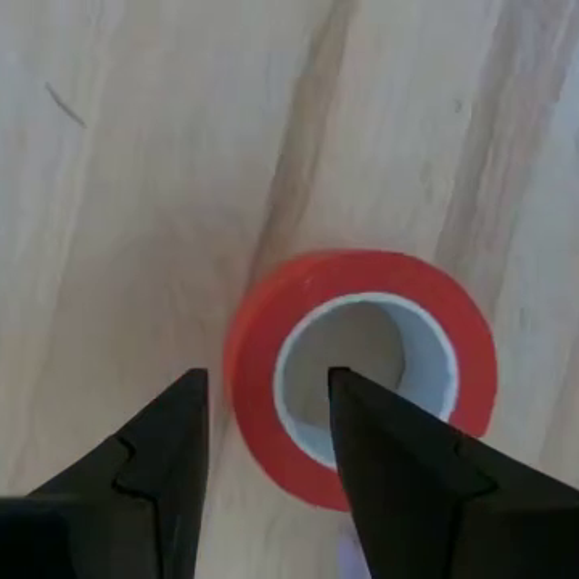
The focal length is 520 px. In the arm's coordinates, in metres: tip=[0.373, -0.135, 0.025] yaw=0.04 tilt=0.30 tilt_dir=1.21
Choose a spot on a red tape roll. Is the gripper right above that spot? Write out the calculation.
Red tape roll: pixel (322, 280)
Going straight down, the gripper lands at: (262, 381)
Gap right in the picture ≈ 0.013 m
Gap up in the picture ≈ 0.022 m
Picture right, in the arm's axes = (cos(yaw), sin(yaw)) = (cos(0.04), sin(0.04)) = (0.999, 0.040)
Picture up, in the arm's axes = (-sin(yaw), cos(yaw)) = (-0.040, 0.999)
Move = gap right * picture right + gap up * picture up = 0.013 * (0.999, 0.040) + 0.022 * (-0.040, 0.999) = (0.012, 0.022) m
New position = tip + move = (0.373, -0.135) + (0.012, 0.022) = (0.385, -0.113) m
Distance to move = sqrt(0.012^2 + 0.022^2) = 0.025 m
Lined up (within 0.02 m)? 0.025 >= 0.02, so no
